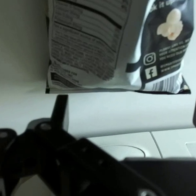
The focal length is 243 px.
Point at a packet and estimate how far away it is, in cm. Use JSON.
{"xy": [90, 24], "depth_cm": 15.2}
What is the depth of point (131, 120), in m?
0.274
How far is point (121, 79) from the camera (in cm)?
16.2
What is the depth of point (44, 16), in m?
0.184
